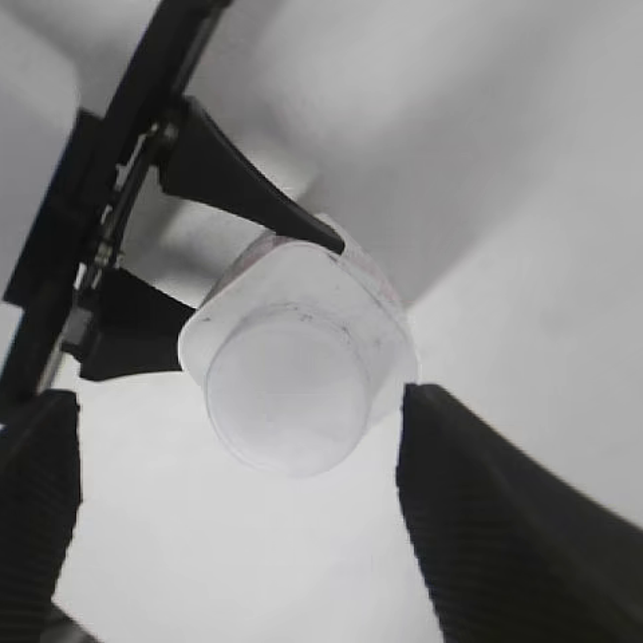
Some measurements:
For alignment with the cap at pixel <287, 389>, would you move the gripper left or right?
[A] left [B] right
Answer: B
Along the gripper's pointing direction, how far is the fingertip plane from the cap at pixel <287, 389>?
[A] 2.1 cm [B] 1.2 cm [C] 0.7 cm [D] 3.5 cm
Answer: D
